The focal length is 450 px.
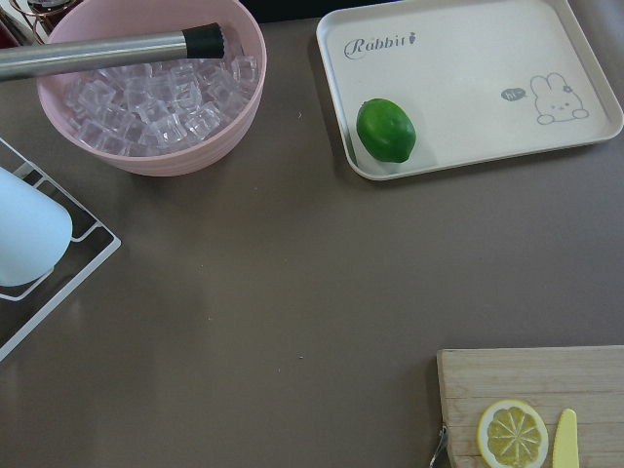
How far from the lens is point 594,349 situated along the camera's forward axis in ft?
1.31

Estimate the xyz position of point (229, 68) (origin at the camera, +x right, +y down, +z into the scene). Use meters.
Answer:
(-0.078, -0.159, 0.430)

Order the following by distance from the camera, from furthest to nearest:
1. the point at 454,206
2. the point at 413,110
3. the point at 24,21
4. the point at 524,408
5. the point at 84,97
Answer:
the point at 24,21
the point at 413,110
the point at 454,206
the point at 84,97
the point at 524,408

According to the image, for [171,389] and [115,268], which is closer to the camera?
[171,389]

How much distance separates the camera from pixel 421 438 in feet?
1.27

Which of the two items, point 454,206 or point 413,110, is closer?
point 454,206

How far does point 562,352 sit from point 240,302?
0.29 metres

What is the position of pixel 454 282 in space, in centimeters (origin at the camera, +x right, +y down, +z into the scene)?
(13.6, 4.4, 43.4)

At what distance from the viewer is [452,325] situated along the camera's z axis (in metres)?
0.42

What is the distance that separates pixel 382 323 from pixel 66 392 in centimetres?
28.5

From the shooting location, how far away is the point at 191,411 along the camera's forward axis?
39.0cm

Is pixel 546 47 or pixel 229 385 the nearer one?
pixel 229 385

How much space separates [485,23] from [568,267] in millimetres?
303

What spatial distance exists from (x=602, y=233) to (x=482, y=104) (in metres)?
0.18

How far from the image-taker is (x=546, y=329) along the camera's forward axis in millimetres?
421

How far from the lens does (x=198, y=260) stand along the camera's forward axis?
436 millimetres

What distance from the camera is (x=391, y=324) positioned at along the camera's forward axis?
16.50 inches

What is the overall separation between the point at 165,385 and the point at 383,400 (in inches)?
7.54

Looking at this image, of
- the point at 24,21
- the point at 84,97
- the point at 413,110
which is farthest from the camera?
the point at 24,21

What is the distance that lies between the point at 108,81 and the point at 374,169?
268 mm

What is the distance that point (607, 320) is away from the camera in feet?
1.39

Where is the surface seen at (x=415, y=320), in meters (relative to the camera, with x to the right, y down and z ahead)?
(0.096, 0.078, 0.421)

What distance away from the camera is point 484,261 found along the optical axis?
0.44 metres
